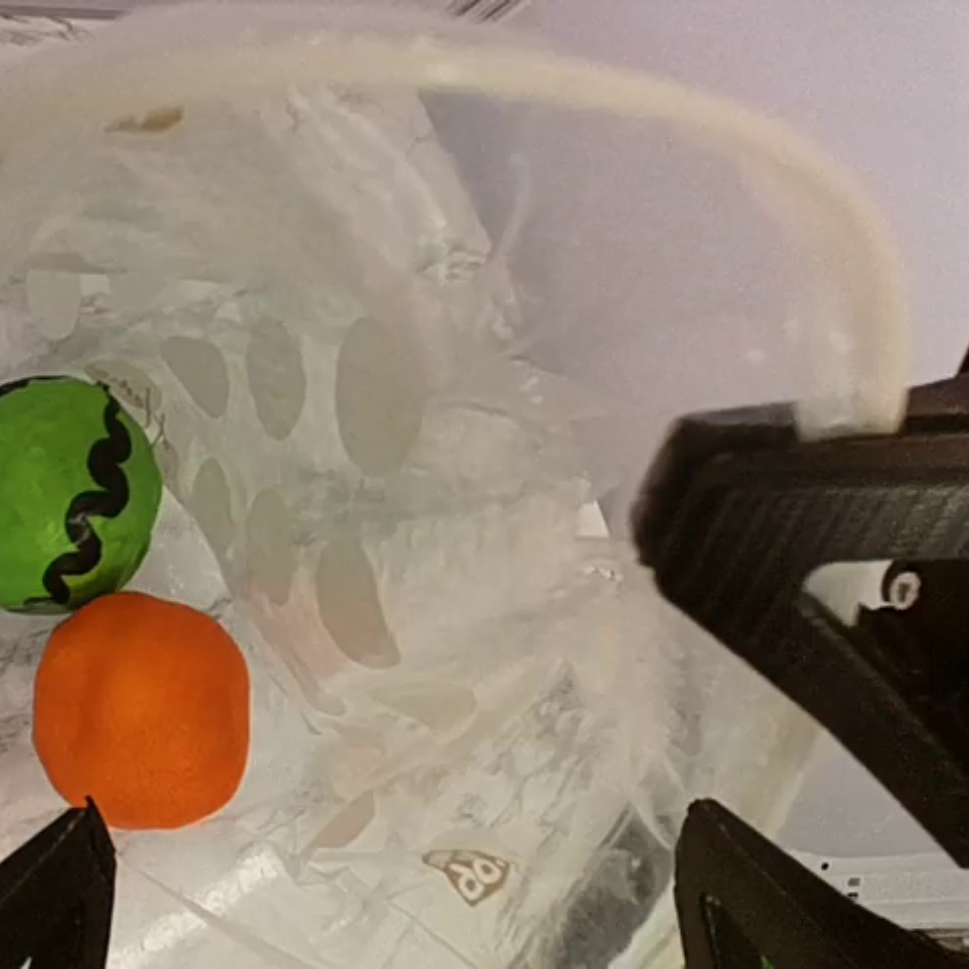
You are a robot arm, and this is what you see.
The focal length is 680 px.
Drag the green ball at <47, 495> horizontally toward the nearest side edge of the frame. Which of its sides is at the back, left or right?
right

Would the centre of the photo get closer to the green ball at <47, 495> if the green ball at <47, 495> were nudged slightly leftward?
no

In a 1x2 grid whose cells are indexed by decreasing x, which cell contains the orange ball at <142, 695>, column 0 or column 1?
column 1

